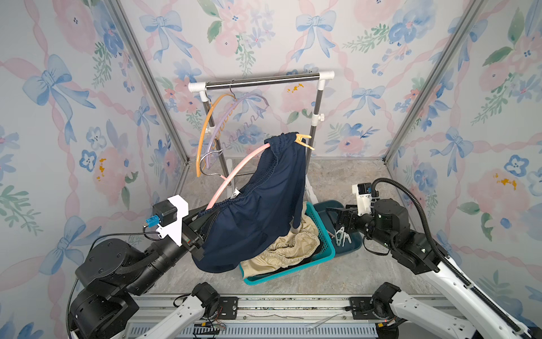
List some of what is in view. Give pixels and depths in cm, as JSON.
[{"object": "black shorts", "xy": [319, 251], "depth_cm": 81.5}, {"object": "silver aluminium corner post", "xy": [162, 104], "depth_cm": 97.3}]
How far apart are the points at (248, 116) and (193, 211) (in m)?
0.74
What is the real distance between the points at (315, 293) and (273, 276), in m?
0.20
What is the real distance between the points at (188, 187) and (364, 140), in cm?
98.5
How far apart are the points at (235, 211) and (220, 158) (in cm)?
44.1
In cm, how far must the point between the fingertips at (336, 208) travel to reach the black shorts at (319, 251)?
21.9
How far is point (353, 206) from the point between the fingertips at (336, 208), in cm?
5.3
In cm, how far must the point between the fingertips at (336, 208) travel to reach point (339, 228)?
9.4
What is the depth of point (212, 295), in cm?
66.9
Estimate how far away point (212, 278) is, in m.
0.82
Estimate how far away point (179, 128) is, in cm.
110.7
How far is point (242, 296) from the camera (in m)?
0.79
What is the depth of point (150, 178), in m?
0.92
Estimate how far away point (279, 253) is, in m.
0.74
